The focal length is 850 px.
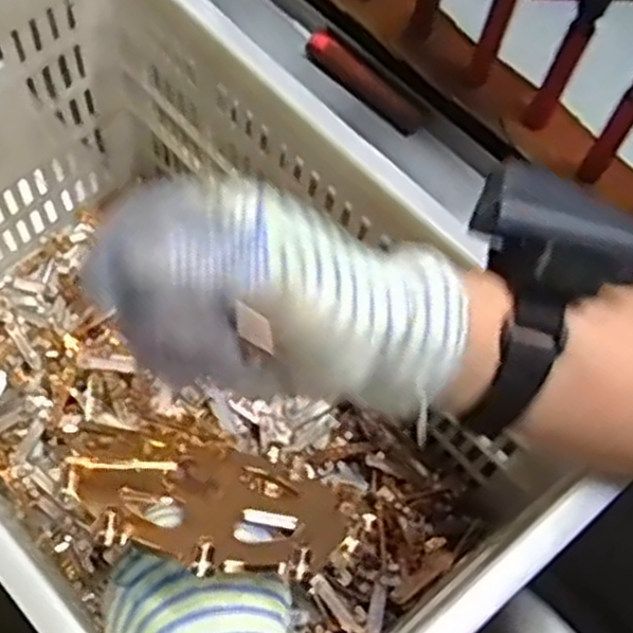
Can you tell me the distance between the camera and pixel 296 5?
2.114 feet

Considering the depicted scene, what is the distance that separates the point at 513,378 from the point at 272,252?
0.122 metres

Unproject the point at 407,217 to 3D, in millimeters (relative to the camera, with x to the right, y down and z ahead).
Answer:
(48, -53, 490)

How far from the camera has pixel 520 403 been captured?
37.0 centimetres

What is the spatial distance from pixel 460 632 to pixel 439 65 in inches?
15.33

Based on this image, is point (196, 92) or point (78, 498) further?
point (196, 92)

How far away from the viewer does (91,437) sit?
2.018ft

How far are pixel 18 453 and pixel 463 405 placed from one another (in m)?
0.376

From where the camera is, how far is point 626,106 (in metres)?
0.526

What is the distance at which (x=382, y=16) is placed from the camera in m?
0.629

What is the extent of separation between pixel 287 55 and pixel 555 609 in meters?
0.456

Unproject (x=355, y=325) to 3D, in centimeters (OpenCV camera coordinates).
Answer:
(1.4, 0.5, 33.1)

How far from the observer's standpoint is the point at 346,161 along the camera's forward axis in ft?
1.637

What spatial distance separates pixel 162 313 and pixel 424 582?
39.0cm

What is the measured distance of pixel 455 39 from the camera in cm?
62.1

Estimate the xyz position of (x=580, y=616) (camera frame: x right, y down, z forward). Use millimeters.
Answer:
(196, 227, 644)

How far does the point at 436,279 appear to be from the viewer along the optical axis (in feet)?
1.177

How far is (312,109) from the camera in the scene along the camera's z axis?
0.510 m

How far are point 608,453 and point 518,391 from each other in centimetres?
5.4
